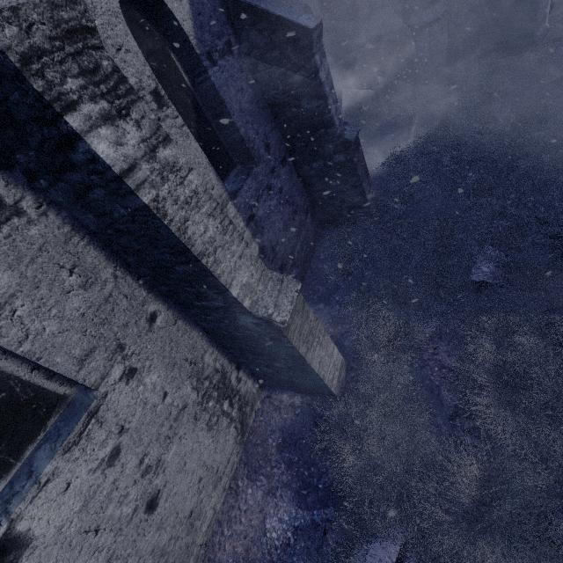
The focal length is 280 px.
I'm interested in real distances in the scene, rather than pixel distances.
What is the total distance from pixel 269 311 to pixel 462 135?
8167mm

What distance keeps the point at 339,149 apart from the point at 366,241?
6.51 ft

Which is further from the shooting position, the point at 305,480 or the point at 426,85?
the point at 426,85

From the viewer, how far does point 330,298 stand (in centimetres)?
586

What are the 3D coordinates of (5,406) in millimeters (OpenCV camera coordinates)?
(-2459, 1118, 2510)

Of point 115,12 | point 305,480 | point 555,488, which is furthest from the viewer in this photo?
point 305,480

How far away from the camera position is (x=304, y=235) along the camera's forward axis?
21.9ft

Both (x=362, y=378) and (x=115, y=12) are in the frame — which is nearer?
(x=115, y=12)

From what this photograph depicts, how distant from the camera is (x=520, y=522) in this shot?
2.65 meters

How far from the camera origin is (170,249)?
2.54 metres

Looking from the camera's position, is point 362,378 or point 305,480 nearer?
point 305,480

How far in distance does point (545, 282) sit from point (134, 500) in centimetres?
589

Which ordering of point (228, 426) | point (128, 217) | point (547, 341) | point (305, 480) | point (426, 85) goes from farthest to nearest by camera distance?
1. point (426, 85)
2. point (228, 426)
3. point (305, 480)
4. point (547, 341)
5. point (128, 217)

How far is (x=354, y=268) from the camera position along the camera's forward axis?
5949 millimetres

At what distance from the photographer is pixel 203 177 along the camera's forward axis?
406cm

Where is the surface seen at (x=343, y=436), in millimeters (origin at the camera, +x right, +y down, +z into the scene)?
(839, 2101, 3809)

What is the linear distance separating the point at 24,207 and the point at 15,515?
2496 millimetres

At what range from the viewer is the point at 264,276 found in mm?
3293

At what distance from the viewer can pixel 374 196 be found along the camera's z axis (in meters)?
6.80

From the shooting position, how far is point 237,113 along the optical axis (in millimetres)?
4762

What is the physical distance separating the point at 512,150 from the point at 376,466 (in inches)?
255

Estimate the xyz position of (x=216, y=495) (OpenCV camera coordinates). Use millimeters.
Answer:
(-931, 3085, 4055)

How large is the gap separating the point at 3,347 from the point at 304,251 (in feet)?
17.5
